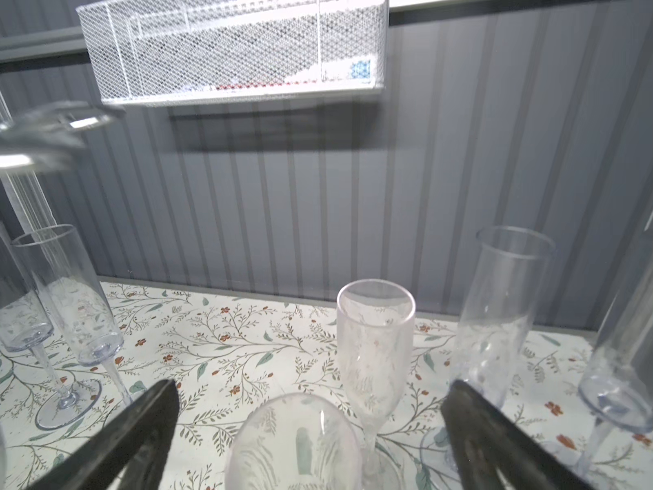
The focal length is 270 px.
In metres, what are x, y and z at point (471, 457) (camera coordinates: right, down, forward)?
(0.042, 0.058, 0.085)

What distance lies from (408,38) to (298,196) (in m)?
0.275

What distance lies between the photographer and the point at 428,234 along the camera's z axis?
48.3 centimetres

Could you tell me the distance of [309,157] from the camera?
1.536 feet

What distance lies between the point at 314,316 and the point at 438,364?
0.698 ft

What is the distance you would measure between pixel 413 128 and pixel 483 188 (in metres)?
0.139

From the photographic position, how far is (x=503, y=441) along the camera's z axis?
7.0cm

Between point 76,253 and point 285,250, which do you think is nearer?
point 76,253

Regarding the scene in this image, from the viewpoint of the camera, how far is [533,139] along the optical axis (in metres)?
0.398

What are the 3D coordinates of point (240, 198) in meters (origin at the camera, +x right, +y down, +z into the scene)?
(-0.170, -0.085, 0.528)

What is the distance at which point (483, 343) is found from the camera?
0.709 ft

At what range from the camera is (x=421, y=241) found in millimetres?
491

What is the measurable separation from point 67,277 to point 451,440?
32.7 centimetres

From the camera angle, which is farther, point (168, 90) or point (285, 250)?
point (285, 250)

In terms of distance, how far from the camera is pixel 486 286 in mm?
197

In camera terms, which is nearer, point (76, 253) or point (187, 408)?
point (76, 253)

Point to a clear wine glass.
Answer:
(294,441)

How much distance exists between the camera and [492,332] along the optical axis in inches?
8.23
